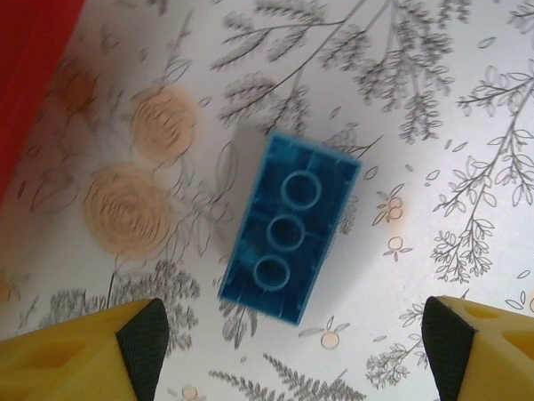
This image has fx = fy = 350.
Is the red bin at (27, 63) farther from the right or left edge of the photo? right
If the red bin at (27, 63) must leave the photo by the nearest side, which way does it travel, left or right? left
